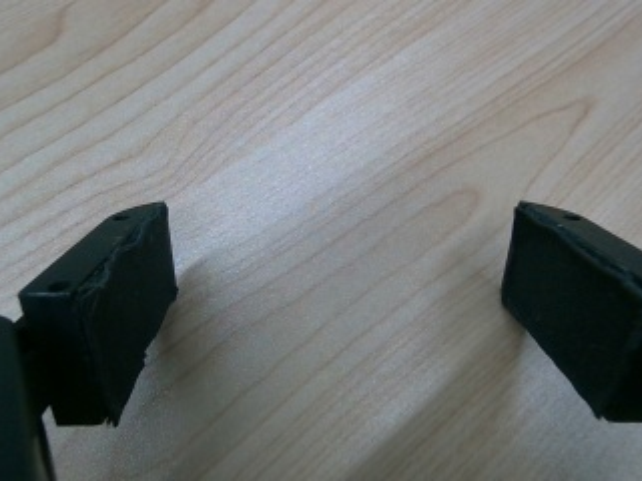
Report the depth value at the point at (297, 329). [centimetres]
9.8 cm

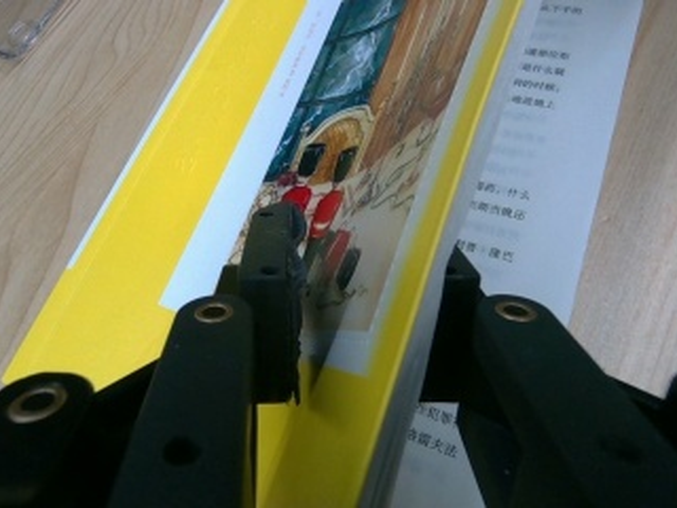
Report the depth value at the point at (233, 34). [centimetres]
17.0 cm

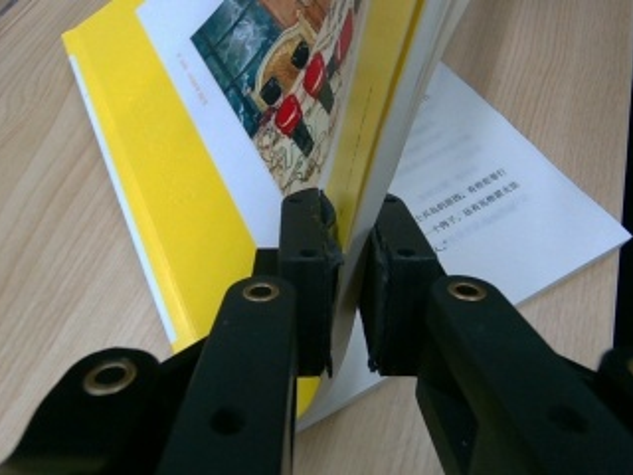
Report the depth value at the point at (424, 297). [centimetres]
7.9 cm

